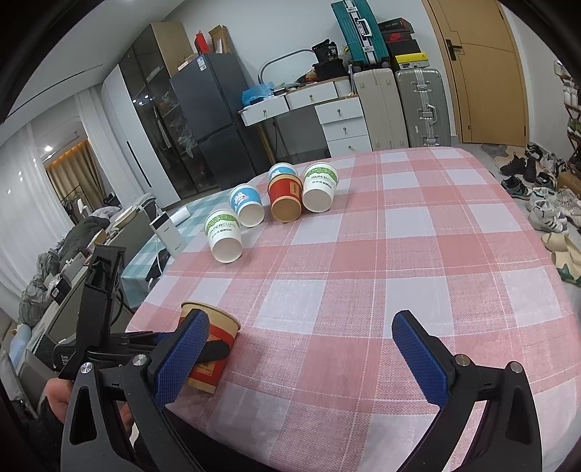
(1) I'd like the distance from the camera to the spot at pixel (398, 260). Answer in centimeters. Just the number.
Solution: 26.7
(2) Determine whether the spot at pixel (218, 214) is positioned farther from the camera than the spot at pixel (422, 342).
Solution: Yes
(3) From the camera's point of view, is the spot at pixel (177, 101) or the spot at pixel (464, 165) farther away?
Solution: spot at pixel (177, 101)
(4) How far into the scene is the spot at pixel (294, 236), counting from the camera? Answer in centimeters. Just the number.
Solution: 38.3
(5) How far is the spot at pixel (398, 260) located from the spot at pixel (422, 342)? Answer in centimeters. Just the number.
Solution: 20.6
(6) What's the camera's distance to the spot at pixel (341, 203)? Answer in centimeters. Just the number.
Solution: 41.8
